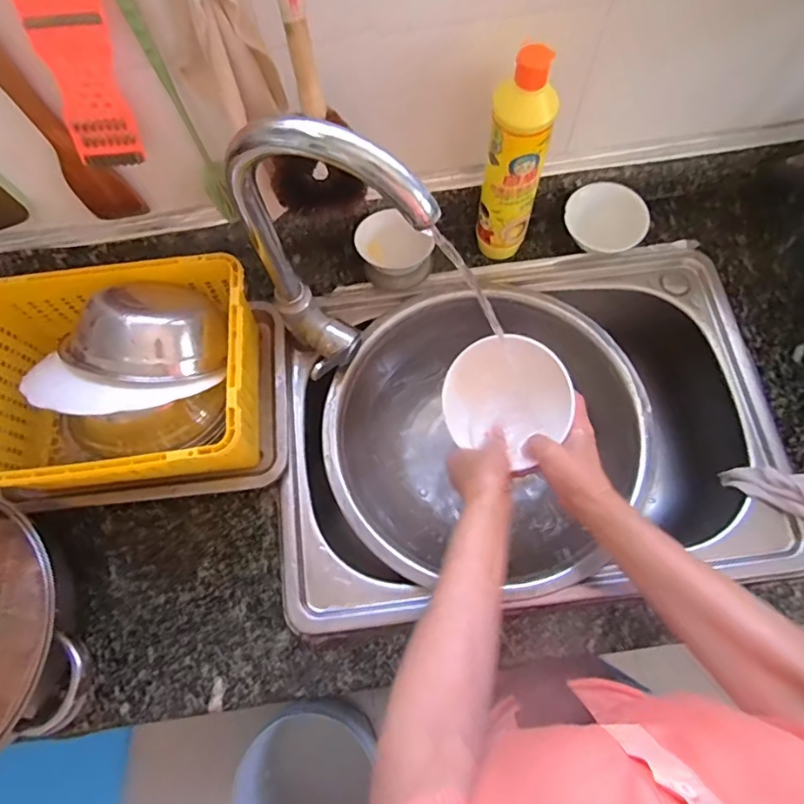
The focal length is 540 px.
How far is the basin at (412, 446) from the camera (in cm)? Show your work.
Edge pixels: (322, 442), (652, 442)
Physical span: about 38.7 cm
Span in pixels = 652 - 322 = 330 px
Distance = focal length * physical span / span in pixels = 540 * 38.7 / 330 = 63.3 cm
